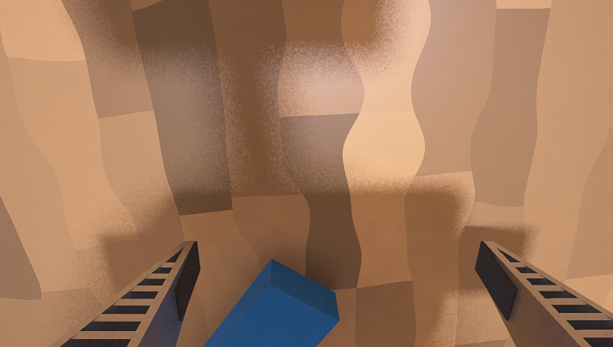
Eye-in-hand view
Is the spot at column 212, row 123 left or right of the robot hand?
Left
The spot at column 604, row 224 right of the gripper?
Yes
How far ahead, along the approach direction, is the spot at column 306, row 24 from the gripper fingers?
About 1 cm
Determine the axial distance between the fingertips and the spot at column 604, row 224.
About 1 cm
